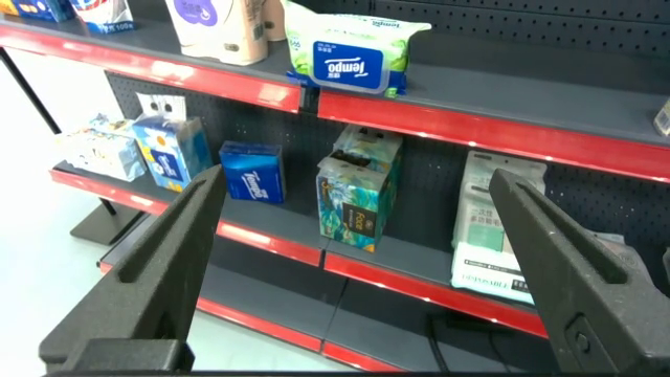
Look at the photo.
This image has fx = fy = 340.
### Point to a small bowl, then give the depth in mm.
Not visible

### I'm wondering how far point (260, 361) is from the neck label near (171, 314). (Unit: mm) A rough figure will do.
No neck label in this image

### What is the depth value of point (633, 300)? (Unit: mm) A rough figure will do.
71

